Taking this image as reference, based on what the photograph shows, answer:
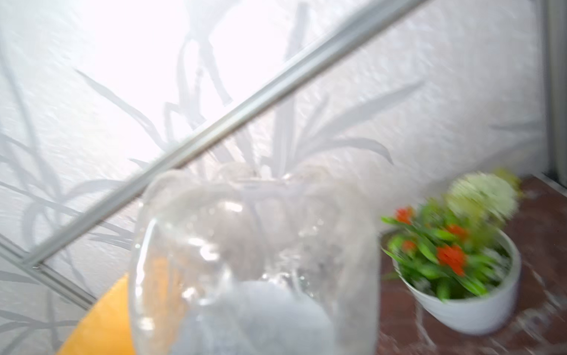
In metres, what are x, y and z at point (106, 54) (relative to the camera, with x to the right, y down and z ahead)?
(-0.303, -0.197, 0.408)

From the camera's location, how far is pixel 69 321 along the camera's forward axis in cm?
67.5

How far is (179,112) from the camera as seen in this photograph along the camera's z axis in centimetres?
46.2

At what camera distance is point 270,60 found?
427 millimetres

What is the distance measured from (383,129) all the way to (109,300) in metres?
0.567

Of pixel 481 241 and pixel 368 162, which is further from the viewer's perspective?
pixel 368 162

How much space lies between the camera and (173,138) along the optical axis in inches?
19.15

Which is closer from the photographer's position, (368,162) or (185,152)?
(185,152)

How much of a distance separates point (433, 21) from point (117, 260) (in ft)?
2.803

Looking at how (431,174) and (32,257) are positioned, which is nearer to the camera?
(431,174)

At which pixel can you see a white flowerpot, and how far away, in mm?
[465, 311], 317 mm

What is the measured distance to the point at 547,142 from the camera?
0.505 metres

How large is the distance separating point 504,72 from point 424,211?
27.9cm

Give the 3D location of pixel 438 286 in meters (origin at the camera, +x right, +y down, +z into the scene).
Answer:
(0.190, 0.129, 0.332)

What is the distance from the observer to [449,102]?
0.472m

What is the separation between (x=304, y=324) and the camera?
60mm

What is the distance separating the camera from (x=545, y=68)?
439mm

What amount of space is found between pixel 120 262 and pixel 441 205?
30.12 inches
